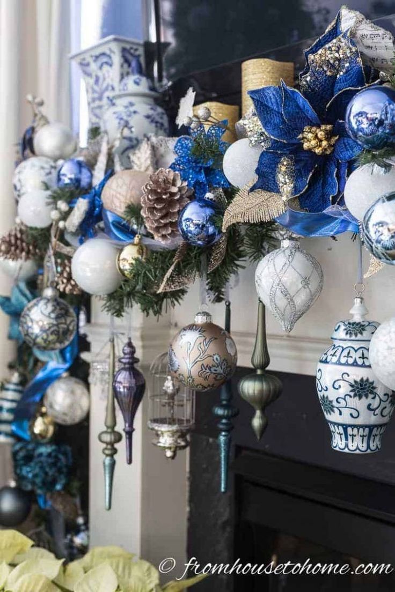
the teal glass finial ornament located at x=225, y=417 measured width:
0.03 m.
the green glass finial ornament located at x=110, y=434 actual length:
0.24 m.
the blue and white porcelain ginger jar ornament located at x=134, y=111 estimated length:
0.16 m.
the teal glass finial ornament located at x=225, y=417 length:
0.24 m.
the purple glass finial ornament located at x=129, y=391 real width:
0.04 m.
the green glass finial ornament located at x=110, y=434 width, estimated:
0.03 m.
